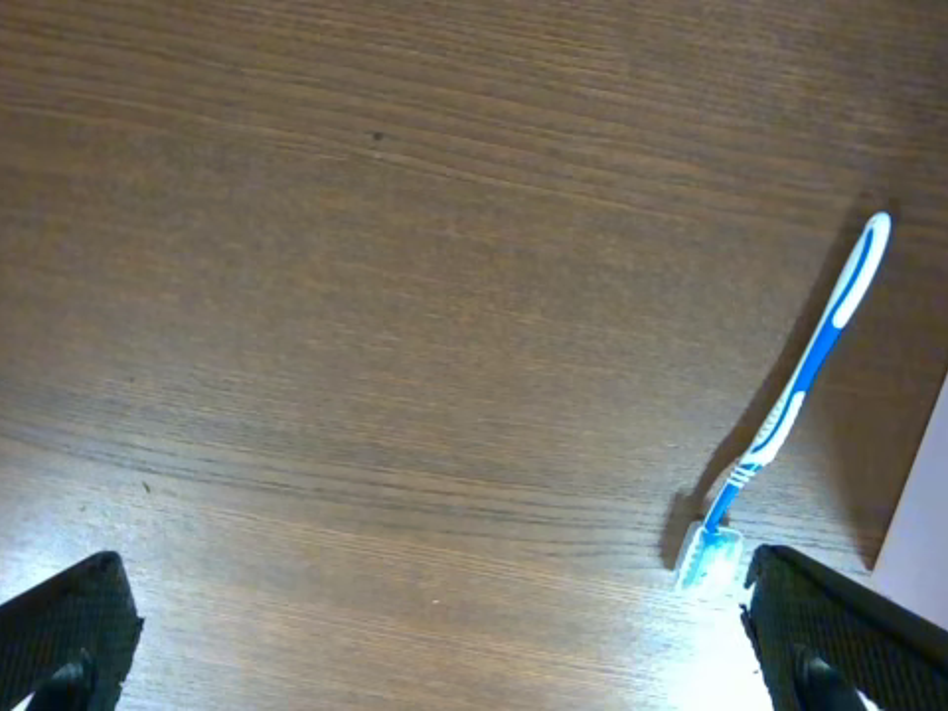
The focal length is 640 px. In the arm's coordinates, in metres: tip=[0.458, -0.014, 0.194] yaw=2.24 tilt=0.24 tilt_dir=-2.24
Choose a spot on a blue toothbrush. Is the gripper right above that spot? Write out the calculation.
Blue toothbrush: at (711, 550)
Where the gripper would land: (472, 333)
Offset right in the picture: about 0.115 m
Offset up in the picture: about -0.100 m
Picture right, in the arm's axes = (cos(yaw), sin(yaw)) = (cos(2.24), sin(2.24)) = (-0.620, 0.784)
Picture up, in the arm's axes = (-sin(yaw), cos(yaw)) = (-0.784, -0.620)
Move = offset right * picture right + offset up * picture up = 0.115 * (-0.620, 0.784) + (-0.100) * (-0.784, -0.620) = (0.007, 0.152) m
Goal = tip + move = (0.458, -0.014) + (0.007, 0.152) = (0.465, 0.138) m
Length of the move = sqrt(0.007^2 + 0.152^2) = 0.152 m
Lined up (within 0.02 m)? 0.152 >= 0.02, so no
